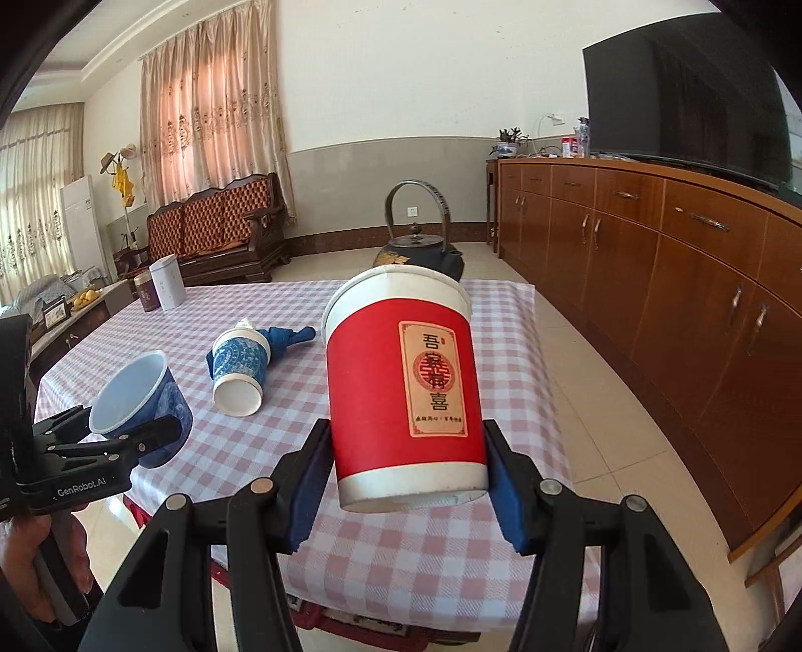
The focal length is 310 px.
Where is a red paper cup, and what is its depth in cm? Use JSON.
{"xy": [407, 435], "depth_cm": 8.3}
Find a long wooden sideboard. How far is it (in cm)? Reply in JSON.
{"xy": [589, 222], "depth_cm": 100.7}
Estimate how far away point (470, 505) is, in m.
0.19
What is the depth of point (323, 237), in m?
2.60
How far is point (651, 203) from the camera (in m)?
0.64
